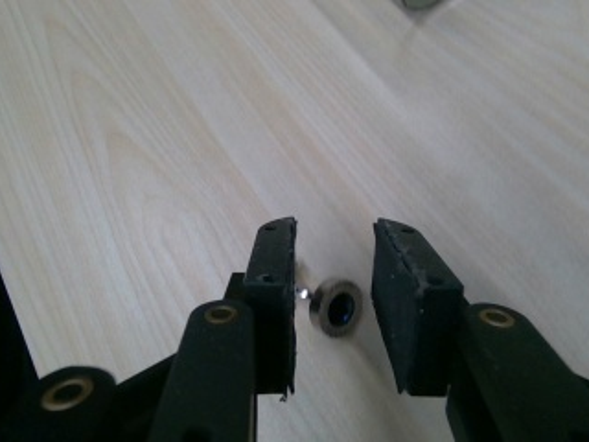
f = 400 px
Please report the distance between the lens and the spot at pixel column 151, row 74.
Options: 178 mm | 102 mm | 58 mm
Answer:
178 mm
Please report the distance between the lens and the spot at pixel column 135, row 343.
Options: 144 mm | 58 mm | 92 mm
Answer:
144 mm
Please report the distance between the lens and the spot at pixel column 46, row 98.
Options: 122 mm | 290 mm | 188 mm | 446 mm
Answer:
188 mm
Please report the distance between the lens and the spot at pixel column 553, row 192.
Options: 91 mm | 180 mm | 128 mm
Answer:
128 mm
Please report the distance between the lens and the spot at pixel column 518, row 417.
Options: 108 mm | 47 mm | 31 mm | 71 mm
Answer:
47 mm
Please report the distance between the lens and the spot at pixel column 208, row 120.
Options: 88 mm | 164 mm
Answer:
164 mm
